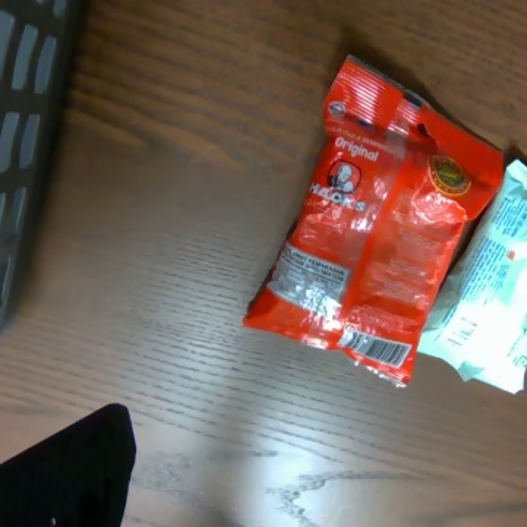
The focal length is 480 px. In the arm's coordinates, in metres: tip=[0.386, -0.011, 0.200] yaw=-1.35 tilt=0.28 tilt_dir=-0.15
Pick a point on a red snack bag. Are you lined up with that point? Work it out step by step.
Red snack bag: at (374, 220)
Going straight down, the gripper lands at: (299, 263)
Gap right in the picture ≈ 0.041 m
Gap up in the picture ≈ 0.025 m
Picture right, in the arm's axes = (cos(yaw), sin(yaw)) = (cos(-1.35), sin(-1.35)) = (0.219, -0.976)
Picture up, in the arm's axes = (-sin(yaw), cos(yaw)) = (0.976, 0.219)
Move = gap right · picture right + gap up · picture up = 0.041 · (0.219, -0.976) + 0.025 · (0.976, 0.219) = (0.033, -0.035) m
Goal = tip + move = (0.386, -0.011) + (0.033, -0.035) = (0.419, -0.046) m
Distance to move = √(0.033² + (-0.035)²) = 0.048 m
Lined up (within 0.02 m)? 0.048 ≥ 0.02, so no
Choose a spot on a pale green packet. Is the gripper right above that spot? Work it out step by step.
Pale green packet: at (516, 278)
Going straight down, the gripper lands at: (299, 263)
Gap right in the picture ≈ 0.130 m
Gap up in the picture ≈ -0.012 m
Picture right, in the arm's axes = (cos(yaw), sin(yaw)) = (cos(-1.35), sin(-1.35)) = (0.219, -0.976)
Picture up, in the arm's axes = (-sin(yaw), cos(yaw)) = (0.976, 0.219)
Move = gap right · picture right + gap up · picture up = 0.130 · (0.219, -0.976) + (-0.012) · (0.976, 0.219) = (0.017, -0.130) m
Goal = tip + move = (0.386, -0.011) + (0.017, -0.130) = (0.403, -0.141) m
Distance to move = √(0.017² + (-0.130)²) = 0.131 m
Lined up (within 0.02 m)? 0.131 ≥ 0.02, so no
